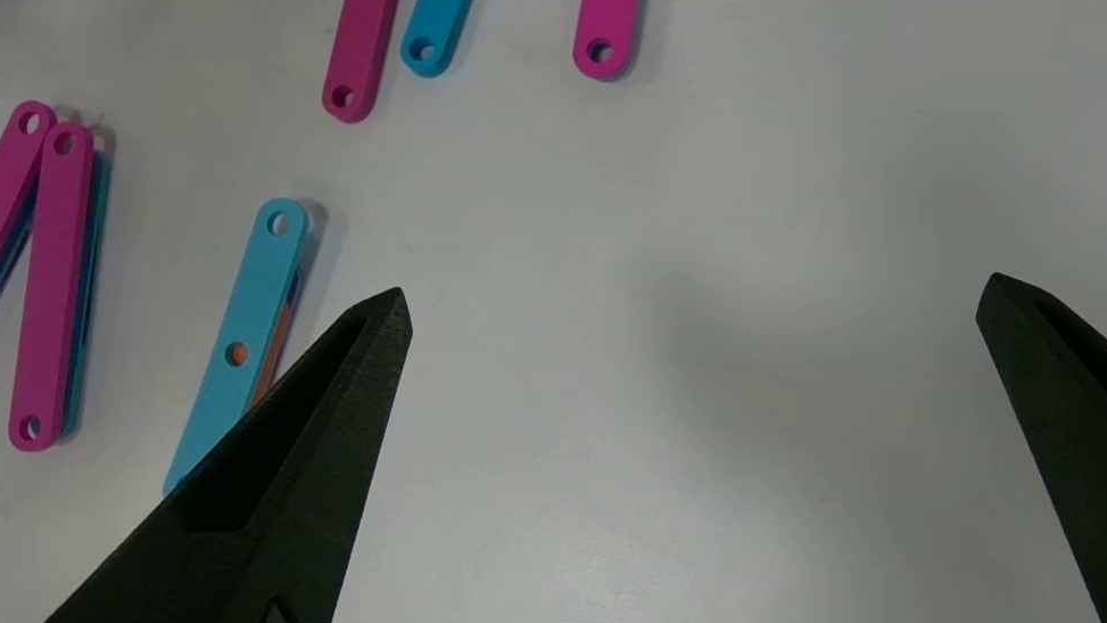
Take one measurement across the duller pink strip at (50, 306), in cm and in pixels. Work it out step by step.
Real size ≈ 12.8 cm
Endpoints: (33, 450), (73, 123)
Size in pixels = √((73 − 33)² + (450 − 123)²) = 329 px
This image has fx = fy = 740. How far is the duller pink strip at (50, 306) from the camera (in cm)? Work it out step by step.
Distance = focal length × real size ÷ size in pixels = 740 × 12.8 ÷ 329 = 28.8 cm
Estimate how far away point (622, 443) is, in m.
0.252
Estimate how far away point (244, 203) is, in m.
0.289
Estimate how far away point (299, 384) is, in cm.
9.6
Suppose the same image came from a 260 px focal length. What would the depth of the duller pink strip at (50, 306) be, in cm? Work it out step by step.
Distance = focal length × real size ÷ size in pixels = 260 × 12.8 ÷ 329 = 10.1 cm
